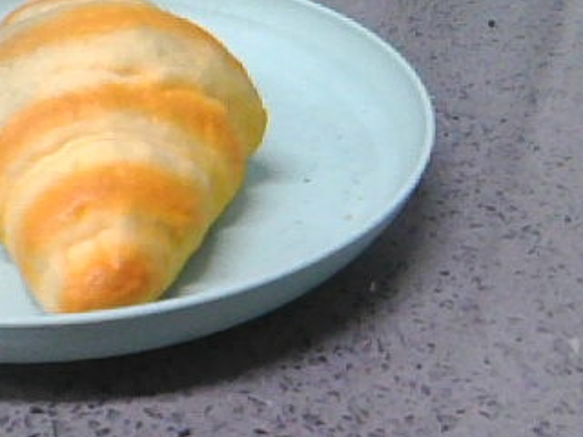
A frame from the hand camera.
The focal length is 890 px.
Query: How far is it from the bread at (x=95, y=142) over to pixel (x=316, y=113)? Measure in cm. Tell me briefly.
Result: The direct distance between the bread at (x=95, y=142) and pixel (x=316, y=113) works out to 9.1 cm.
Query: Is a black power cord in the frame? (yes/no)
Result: No
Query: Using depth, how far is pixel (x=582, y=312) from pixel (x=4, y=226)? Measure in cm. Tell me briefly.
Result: Measured in 3D, the distance from pixel (x=582, y=312) to pixel (x=4, y=226) is 14.3 cm.
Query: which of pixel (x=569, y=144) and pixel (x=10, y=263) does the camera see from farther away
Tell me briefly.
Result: When pixel (x=569, y=144) and pixel (x=10, y=263) are compared by camera distance, the farther is pixel (x=569, y=144).
